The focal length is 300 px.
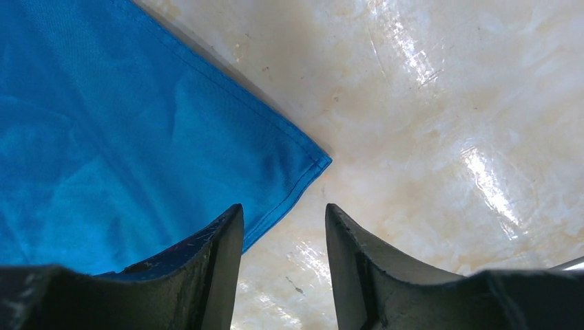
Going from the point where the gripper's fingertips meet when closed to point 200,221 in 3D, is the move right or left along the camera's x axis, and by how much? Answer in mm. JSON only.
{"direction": "left", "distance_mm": 54}

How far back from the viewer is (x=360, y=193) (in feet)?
0.579

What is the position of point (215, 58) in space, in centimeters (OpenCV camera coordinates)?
(-3.6, -5.1, 13.9)

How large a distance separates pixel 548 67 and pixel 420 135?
62 millimetres

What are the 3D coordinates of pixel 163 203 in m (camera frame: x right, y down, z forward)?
(-0.080, 0.022, 0.184)

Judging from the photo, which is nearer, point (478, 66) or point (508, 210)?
point (478, 66)

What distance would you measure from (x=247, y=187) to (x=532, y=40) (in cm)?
15.6

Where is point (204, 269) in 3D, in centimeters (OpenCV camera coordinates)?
(-2.3, 2.7, 7.9)

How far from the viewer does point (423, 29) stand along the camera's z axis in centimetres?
12.9

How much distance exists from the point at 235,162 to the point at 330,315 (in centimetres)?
15.8

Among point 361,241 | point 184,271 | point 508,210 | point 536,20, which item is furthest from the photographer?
point 508,210

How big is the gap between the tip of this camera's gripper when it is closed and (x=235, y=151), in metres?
0.042

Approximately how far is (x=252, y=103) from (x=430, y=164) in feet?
0.337

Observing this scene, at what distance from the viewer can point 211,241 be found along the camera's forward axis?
0.305ft

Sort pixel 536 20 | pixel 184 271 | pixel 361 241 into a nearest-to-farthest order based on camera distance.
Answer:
pixel 184 271
pixel 361 241
pixel 536 20

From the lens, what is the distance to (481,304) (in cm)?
3.5

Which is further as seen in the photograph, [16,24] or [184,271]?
[16,24]

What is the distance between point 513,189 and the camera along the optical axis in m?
0.171

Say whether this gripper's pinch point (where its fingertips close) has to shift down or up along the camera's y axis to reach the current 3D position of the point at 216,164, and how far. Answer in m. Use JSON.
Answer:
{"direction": "up", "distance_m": 0.022}

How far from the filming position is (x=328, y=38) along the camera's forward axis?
0.133 m

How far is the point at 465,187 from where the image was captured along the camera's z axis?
0.172m

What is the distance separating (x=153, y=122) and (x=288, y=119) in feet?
0.232

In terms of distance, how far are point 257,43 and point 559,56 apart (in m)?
0.137

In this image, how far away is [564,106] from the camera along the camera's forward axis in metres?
0.145

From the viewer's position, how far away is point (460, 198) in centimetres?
17.6

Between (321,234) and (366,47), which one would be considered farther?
(321,234)

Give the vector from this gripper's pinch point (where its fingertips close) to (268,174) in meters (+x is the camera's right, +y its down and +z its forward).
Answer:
(-0.010, -0.016, 0.022)
